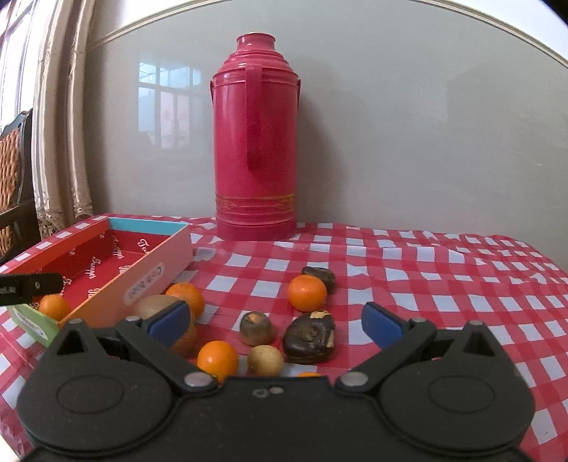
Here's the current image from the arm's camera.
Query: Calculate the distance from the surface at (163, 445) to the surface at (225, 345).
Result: ~6.2 inches
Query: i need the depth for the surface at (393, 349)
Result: ~2.7 inches
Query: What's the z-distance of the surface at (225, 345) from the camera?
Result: ~7.3 inches
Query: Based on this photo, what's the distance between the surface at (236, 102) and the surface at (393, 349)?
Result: ~15.3 inches
